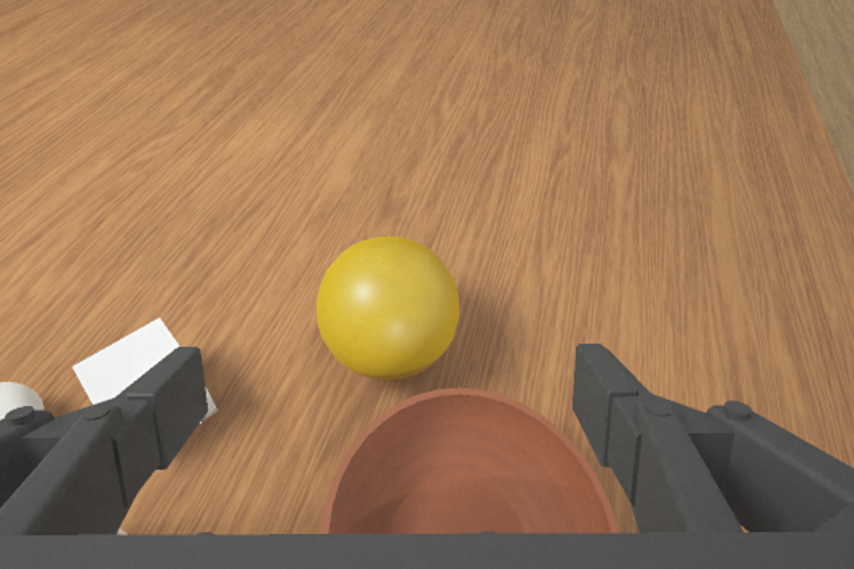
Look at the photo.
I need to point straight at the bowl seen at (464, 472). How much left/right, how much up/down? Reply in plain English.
Pointing the fingers straight at the bowl seen at (464, 472) calls for a shift of 0.028 m to the right and 0.095 m down.
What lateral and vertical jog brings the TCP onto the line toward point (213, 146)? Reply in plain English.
The in-plane displacement between the gripper axis and point (213, 146) amounts to 0.148 m to the left and 0.042 m up.
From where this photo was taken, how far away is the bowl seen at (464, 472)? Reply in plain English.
The camera's distance to the bowl seen at (464, 472) comes out to 0.234 m.
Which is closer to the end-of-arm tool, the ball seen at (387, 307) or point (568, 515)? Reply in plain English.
In the comparison of the ball seen at (387, 307) and point (568, 515), the gripper's nearest is the ball seen at (387, 307).
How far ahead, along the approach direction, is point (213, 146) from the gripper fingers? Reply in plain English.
Along where the gripper points, the separation between its tips and point (213, 146) is 0.262 m.
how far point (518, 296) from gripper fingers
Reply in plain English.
Point (518, 296) lies roughly 0.191 m from the fingertips.
